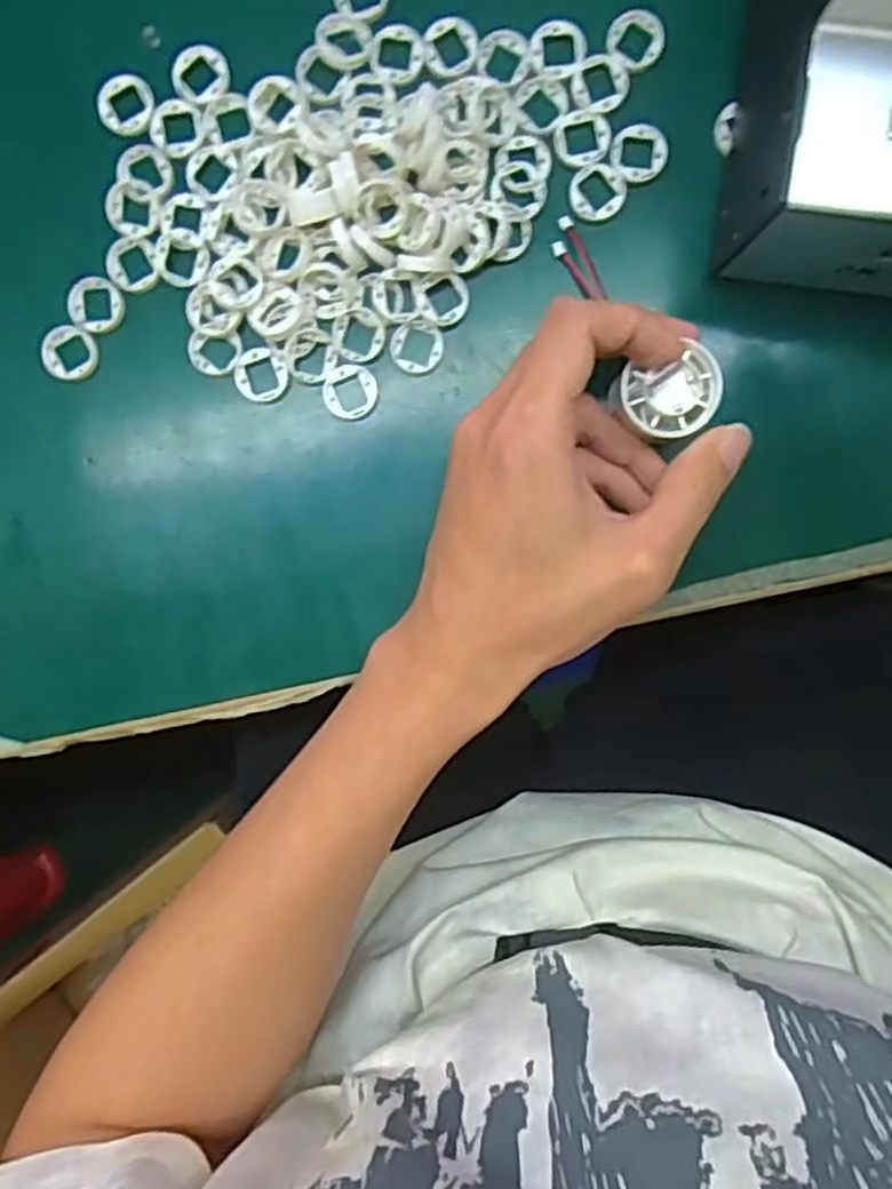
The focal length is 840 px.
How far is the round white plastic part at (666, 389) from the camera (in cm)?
31.1
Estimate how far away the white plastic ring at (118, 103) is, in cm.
34.2
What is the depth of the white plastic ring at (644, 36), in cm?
33.8
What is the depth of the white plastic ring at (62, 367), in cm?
35.1
